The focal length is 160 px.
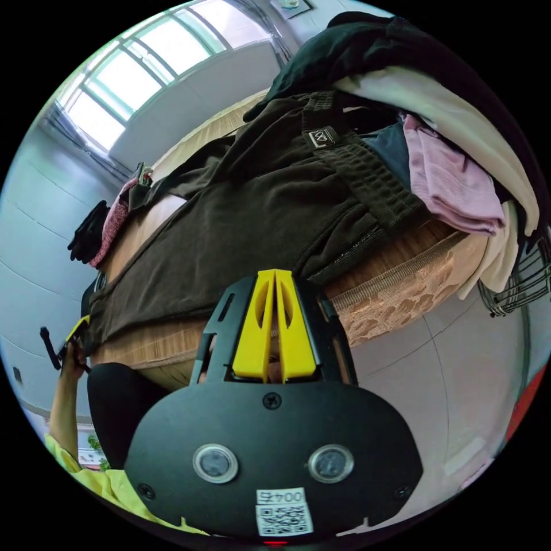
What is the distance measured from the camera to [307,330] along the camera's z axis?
2.96 inches

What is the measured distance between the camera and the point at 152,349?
25.0cm

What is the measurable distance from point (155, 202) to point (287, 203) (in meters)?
0.624

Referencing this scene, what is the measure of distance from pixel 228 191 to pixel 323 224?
0.670 ft

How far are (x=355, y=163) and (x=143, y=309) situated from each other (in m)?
0.460

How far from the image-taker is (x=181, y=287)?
0.813 feet

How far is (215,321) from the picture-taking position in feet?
0.258

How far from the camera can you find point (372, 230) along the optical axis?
150 millimetres

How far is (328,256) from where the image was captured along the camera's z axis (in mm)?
166

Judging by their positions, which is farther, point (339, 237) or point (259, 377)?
point (339, 237)

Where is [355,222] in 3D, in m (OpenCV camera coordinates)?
(0.088, -0.065, 0.161)

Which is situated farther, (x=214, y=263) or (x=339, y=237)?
(x=214, y=263)

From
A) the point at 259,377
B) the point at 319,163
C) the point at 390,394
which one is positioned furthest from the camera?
the point at 390,394

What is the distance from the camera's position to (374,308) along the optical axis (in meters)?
0.164

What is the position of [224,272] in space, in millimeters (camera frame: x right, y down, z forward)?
(-75, -11, 218)

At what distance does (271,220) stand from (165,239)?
0.288 m

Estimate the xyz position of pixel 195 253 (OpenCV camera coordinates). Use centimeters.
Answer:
(-14.4, -4.6, 25.7)

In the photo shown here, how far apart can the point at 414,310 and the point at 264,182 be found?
0.303 m

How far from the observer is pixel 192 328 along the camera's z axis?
0.752ft

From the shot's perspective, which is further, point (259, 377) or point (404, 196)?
point (404, 196)

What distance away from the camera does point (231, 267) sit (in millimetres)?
217

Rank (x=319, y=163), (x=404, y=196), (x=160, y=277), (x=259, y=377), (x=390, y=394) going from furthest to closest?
(x=390, y=394), (x=160, y=277), (x=319, y=163), (x=404, y=196), (x=259, y=377)
